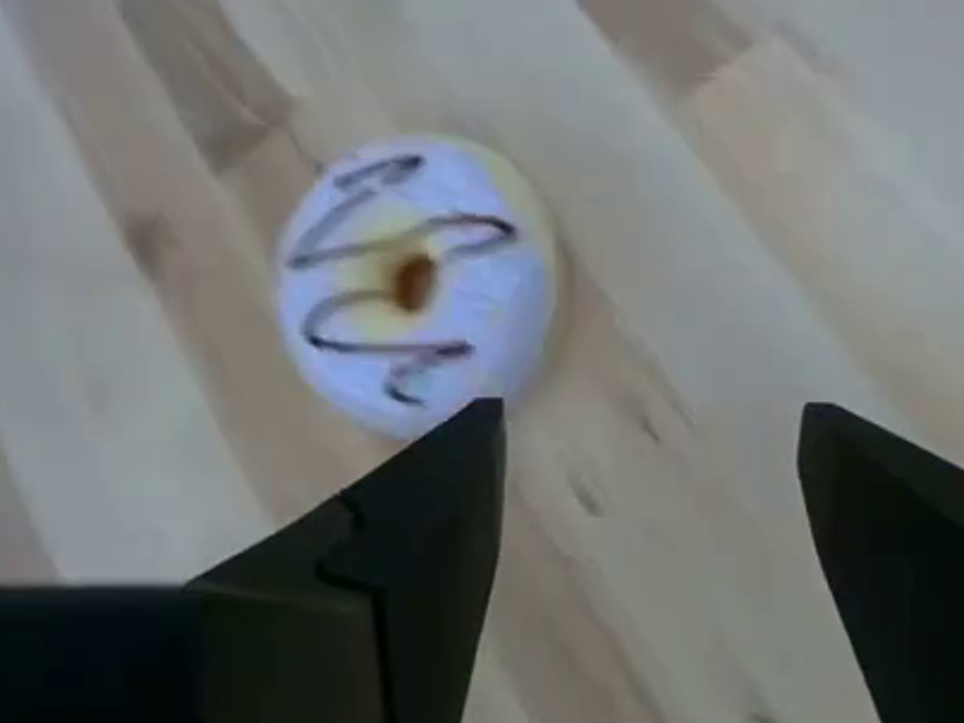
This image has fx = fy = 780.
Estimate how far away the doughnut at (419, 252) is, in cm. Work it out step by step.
Real size ≈ 8.2 cm
Edges: (284, 335), (550, 227)
Size in the image = sqrt((550 - 284)^2 + (335 - 227)^2) = 287 px
Depth = focal length * real size / size in the image = 780 * 8.2 / 287 = 22.3 cm
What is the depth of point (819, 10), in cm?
20.7
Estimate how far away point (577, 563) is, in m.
0.216
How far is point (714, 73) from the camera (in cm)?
21.5
